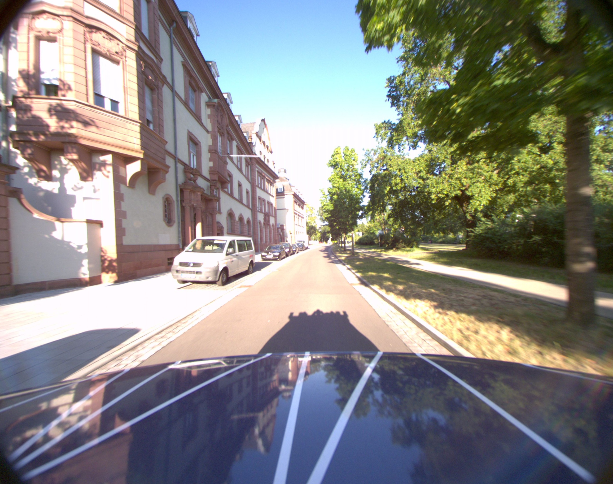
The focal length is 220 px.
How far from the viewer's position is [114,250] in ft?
28.1

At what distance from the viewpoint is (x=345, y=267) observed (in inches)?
742

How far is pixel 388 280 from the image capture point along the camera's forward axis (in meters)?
11.6

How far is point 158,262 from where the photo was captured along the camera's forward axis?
1111 centimetres

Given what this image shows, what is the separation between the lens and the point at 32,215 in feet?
23.3

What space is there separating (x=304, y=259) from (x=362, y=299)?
11.3 meters

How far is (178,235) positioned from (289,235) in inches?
1758

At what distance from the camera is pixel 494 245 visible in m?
10.8

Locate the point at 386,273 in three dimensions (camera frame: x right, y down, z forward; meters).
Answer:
(5.12, 1.91, 13.94)

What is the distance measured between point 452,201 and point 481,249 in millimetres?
2968

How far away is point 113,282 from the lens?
8.48 m

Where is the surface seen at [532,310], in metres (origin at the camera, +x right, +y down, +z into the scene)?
(6.11, 1.80, 5.84)

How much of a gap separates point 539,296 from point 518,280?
2.68 metres

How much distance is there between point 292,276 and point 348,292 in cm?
292

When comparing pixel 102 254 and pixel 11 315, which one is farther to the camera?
pixel 102 254

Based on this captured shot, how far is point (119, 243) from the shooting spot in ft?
28.9

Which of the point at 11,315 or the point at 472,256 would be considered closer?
the point at 11,315

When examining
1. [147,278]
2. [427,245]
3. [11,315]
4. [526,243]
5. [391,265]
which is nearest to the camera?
[11,315]

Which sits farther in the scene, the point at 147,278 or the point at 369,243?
the point at 369,243

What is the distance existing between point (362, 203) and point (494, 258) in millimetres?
10171

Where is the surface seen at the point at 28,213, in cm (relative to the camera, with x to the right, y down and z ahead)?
(-911, -99, 702)

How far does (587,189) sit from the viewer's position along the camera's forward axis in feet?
33.4

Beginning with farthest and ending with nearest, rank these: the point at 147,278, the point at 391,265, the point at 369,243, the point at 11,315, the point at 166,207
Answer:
the point at 369,243 → the point at 391,265 → the point at 166,207 → the point at 147,278 → the point at 11,315
